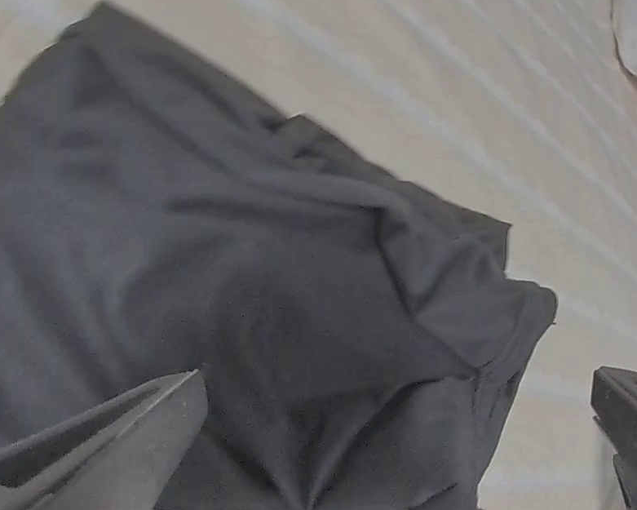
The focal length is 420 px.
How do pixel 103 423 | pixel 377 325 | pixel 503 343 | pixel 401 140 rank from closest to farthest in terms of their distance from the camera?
pixel 103 423 < pixel 377 325 < pixel 503 343 < pixel 401 140

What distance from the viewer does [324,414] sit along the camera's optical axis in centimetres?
19.7

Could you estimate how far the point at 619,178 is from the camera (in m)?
0.44

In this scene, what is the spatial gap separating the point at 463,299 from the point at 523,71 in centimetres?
27.0

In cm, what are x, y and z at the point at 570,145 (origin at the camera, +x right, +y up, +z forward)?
(26.5, 10.9, 38.5)

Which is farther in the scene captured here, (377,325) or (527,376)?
(527,376)

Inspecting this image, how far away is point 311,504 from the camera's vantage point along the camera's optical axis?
19.1 cm

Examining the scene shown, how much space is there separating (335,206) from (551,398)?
26.6 centimetres

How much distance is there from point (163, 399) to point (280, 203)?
0.372ft

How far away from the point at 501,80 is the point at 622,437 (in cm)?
33.9

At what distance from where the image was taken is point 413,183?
0.805ft

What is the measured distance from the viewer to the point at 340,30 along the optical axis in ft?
0.82

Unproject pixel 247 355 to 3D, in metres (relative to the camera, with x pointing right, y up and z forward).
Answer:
(-0.029, -0.041, 0.177)

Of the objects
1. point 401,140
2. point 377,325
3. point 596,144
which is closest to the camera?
point 377,325

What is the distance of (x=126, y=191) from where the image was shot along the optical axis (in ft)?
0.52

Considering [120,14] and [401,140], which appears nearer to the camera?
[120,14]

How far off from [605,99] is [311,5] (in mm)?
444

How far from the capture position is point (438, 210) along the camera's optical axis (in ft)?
0.81

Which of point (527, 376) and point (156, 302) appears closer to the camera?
point (156, 302)

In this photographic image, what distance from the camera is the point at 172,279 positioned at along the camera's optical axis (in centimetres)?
16.2

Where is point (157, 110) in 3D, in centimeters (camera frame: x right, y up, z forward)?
(-6.7, 5.6, 16.4)

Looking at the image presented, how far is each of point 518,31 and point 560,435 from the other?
0.40 meters

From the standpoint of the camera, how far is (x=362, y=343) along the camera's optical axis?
0.20 m
